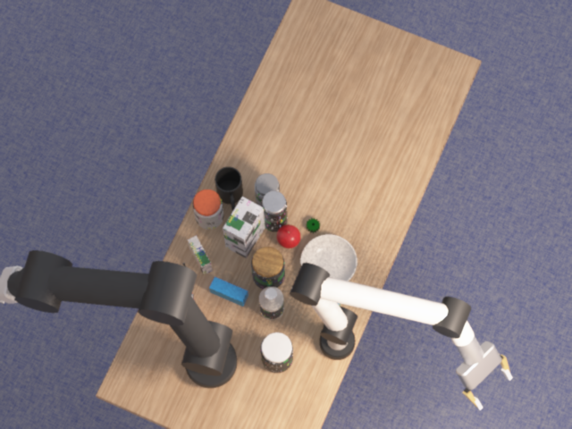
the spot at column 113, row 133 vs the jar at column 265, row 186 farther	the spot at column 113, row 133
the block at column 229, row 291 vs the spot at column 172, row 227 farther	the spot at column 172, row 227
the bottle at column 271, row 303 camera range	3.45 meters
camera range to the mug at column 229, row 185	3.68 meters
